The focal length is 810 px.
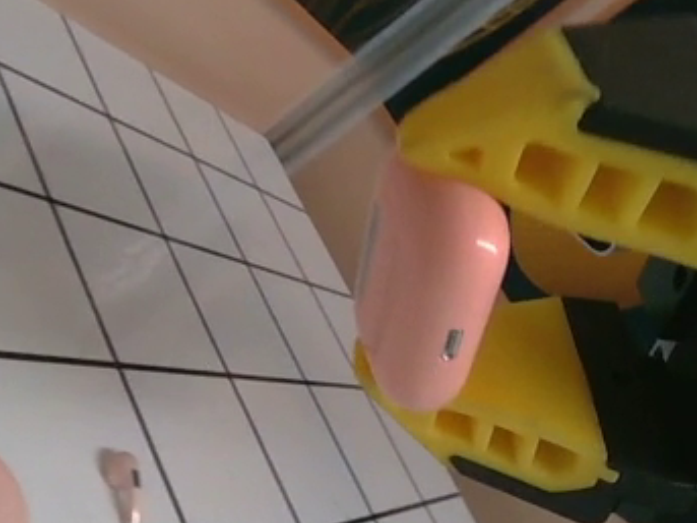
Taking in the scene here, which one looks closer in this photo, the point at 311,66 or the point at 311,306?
the point at 311,306

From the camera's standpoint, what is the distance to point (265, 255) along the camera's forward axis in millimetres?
628

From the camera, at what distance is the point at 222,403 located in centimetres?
43.4

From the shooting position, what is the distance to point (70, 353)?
344 millimetres

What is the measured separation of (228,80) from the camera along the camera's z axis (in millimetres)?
778

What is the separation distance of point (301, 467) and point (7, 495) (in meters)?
0.249

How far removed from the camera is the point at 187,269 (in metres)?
0.496

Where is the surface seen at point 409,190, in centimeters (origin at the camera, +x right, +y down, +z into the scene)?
(1.2, -1.4, 16.8)

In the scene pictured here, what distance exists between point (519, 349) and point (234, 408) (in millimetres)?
255

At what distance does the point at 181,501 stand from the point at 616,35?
0.267 meters

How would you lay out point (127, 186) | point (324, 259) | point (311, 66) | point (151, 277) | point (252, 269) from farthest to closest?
point (311, 66) > point (324, 259) > point (252, 269) > point (127, 186) > point (151, 277)

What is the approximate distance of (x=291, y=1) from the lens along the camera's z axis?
0.735 m

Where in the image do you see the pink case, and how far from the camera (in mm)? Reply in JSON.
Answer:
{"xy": [433, 289], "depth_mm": 165}

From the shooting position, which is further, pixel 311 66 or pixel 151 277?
pixel 311 66

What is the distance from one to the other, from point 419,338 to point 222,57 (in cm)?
62.4

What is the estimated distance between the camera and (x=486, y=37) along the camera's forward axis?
83.8 centimetres

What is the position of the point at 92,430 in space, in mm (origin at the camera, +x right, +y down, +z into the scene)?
(-108, 71, 326)

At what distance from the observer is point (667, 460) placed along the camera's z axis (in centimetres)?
19.7
